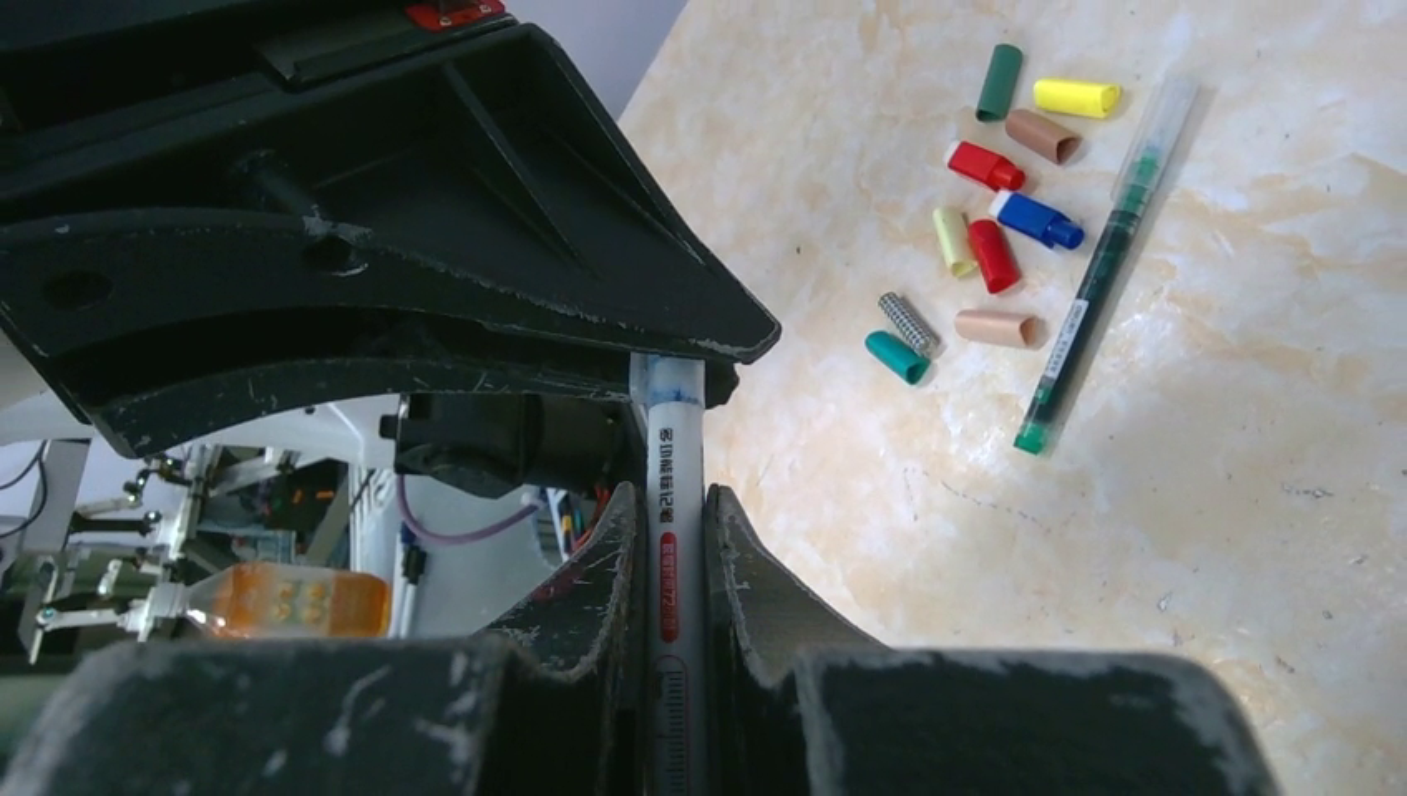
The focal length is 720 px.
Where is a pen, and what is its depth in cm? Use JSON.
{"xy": [1165, 116], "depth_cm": 24.9}
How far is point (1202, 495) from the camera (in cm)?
22.5
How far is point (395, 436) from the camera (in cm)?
38.0
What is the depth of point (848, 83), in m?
0.389
